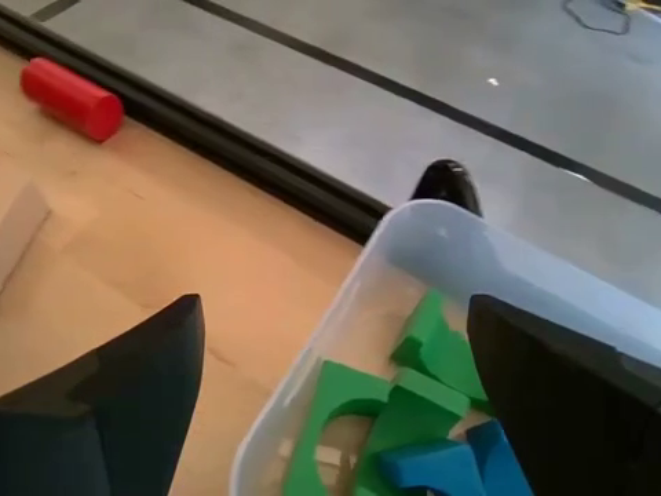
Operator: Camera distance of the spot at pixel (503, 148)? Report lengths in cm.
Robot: approximately 163.5 centimetres
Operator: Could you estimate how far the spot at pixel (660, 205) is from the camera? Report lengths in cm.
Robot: approximately 160.7 centimetres
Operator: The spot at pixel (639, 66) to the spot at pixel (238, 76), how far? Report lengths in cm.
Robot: approximately 172.6 centimetres
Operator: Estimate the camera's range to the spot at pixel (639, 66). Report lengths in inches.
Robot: approximately 80.0 inches
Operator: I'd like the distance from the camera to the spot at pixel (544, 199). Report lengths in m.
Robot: approximately 1.528 metres
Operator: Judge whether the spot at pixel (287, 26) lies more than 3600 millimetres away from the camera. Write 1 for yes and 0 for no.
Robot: 0
